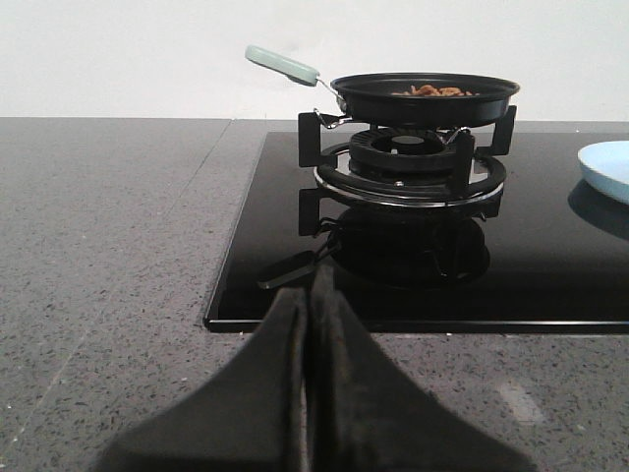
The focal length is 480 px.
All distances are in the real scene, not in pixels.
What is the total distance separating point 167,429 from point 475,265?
273 mm

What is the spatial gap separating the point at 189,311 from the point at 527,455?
0.176 metres

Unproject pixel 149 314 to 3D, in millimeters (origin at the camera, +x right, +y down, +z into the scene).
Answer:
(-90, 54, 264)

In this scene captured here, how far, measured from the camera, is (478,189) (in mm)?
403

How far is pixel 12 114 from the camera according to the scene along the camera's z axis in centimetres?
71.2

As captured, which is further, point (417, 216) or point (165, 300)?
point (417, 216)

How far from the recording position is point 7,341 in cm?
24.3

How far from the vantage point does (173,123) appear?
2.269 ft

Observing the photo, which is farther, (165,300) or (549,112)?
(549,112)

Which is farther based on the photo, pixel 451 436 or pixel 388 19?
pixel 388 19

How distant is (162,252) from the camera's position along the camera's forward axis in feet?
1.088

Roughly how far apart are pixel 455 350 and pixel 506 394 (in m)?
0.032

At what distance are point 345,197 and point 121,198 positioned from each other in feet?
0.643

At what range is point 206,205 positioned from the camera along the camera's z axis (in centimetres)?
41.0

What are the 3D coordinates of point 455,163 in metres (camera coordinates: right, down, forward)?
(0.112, -0.040, 0.384)

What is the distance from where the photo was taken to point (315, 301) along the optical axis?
115 mm

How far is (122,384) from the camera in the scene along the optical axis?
21.6 cm

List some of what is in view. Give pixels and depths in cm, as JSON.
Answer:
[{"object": "pale handle", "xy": [282, 66], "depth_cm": 40.0}]
